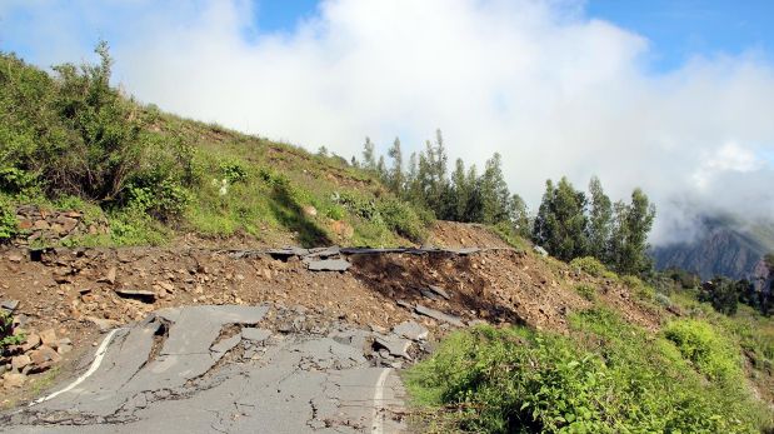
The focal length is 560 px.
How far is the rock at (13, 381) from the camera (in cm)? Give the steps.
Opposite edges: (0, 380), (25, 381)
Physical span ≈ 34.7 cm
Span in pixels = √((25 − 0)² + (381 − 380)²) = 25 px
Distance = focal length × physical span / span in pixels = 560 × 34.7 / 25 = 777.3 cm
